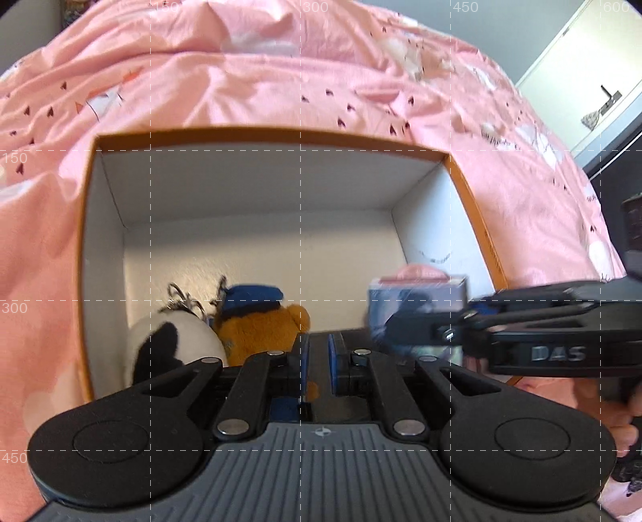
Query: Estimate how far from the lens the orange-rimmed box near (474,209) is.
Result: 9 in.
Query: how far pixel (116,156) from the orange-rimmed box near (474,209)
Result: 11 in.
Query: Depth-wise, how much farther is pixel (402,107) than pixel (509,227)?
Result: 4 in.
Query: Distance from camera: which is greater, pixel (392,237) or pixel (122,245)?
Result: Pixel (392,237).
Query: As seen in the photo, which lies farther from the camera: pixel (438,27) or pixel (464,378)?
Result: Pixel (438,27).
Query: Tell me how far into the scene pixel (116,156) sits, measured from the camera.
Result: 6 in.
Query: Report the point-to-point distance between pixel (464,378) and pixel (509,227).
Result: 12 in.
